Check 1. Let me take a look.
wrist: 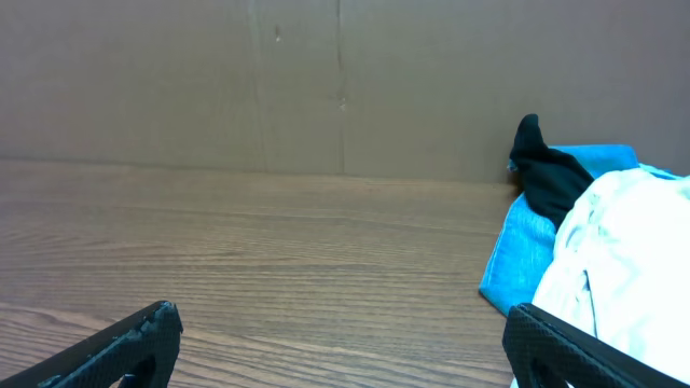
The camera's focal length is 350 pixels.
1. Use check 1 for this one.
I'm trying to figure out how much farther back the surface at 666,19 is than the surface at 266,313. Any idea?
about 12.5 cm
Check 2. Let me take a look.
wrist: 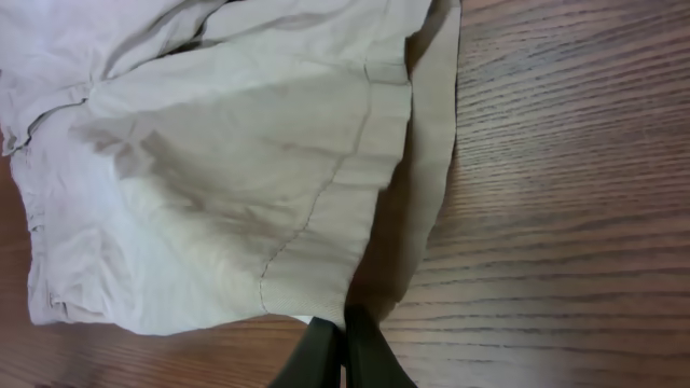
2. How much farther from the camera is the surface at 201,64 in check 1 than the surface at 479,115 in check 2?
39.9 cm
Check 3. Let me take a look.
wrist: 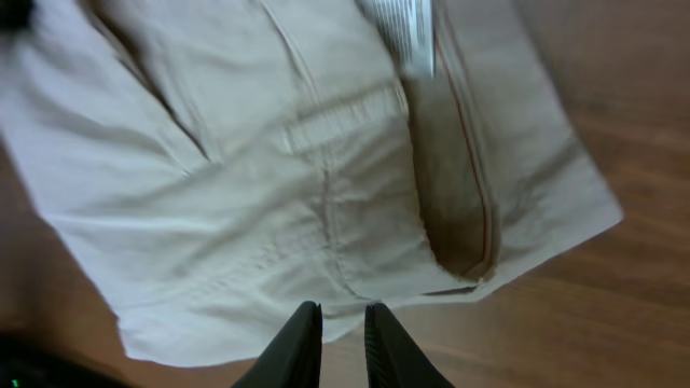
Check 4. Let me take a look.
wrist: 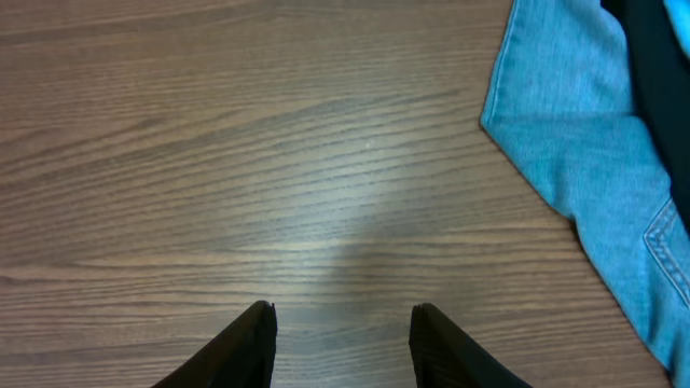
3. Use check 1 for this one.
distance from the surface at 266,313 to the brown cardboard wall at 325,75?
about 38.7 cm
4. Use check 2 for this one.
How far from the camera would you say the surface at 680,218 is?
about 16.3 cm
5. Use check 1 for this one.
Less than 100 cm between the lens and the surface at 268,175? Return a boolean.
true
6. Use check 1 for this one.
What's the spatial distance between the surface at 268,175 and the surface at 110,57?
about 35.1 cm
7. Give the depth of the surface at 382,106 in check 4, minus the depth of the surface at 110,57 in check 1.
-31.9 cm
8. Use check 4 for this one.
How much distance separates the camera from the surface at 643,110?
about 27.5 cm
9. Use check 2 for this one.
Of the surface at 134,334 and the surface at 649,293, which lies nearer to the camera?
the surface at 649,293
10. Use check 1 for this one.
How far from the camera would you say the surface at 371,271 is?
about 39.8 cm
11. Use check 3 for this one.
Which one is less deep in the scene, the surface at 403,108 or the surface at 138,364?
the surface at 403,108
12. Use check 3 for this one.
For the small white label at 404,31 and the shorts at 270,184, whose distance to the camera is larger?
the shorts
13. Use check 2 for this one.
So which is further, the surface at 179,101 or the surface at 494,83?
the surface at 179,101
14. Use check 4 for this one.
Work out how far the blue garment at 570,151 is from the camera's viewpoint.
about 27.4 cm
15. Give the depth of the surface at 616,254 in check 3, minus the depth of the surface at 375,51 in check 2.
-3.6 cm
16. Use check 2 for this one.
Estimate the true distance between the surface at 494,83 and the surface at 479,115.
about 1.9 cm
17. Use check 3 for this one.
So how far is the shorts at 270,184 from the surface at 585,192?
about 17.3 cm
